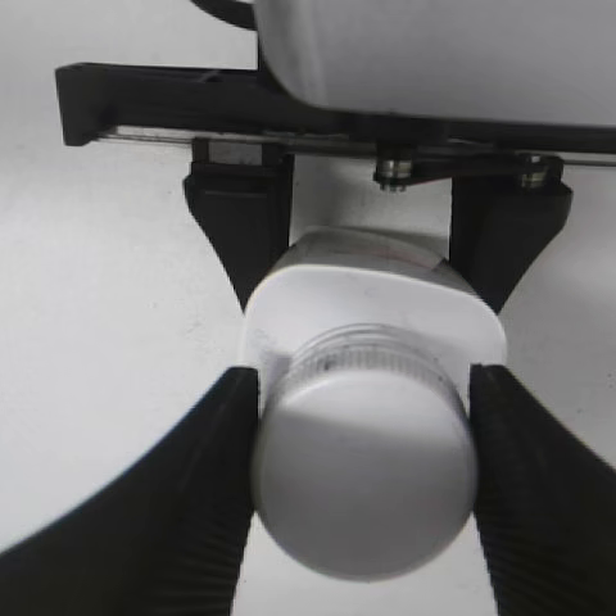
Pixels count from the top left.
<question>How far are you from the white cap at pixel x=365, y=471? Measure from the fingertips. A rough figure will do. Reply in plain English.</question>
<answer>The white cap at pixel x=365, y=471 lies roughly 2 centimetres from the fingertips.</answer>
